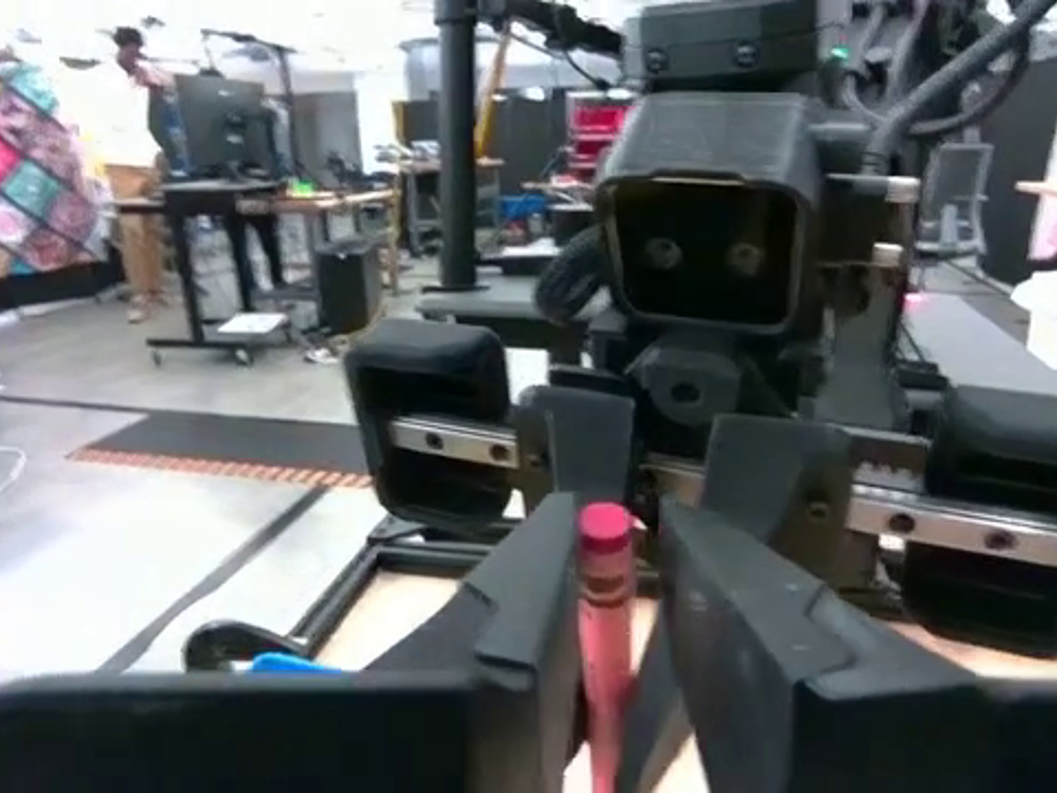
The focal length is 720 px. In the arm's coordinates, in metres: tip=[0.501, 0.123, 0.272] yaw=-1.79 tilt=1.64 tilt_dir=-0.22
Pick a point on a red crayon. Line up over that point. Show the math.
Red crayon: at (604, 520)
Spot straight below the gripper: (623, 704)
Error right in the image ≈ -0.003 m
Error up in the image ≈ -0.009 m (as if seen from straight overhead; perspective puts the point's pixel above the landing spot)
Image right, in the arm's axes = (cos(yaw), sin(yaw)) = (cos(-1.79), sin(-1.79)) = (-0.217, -0.976)
Image up, in the arm's axes = (-sin(yaw), cos(yaw)) = (0.976, -0.217)
Move = error right × image right + error up × image up = -0.003 × (-0.217, -0.976) + (-0.009) × (0.976, -0.217) = (-0.008, 0.005) m
Target = tip + move = (0.501, 0.123) + (-0.008, 0.005) = (0.493, 0.128) m
Length of the move = √((-0.008)² + 0.005²) = 0.009 m
Lined up before moving (within 0.02 m)? 0.009 < 0.02, so yes
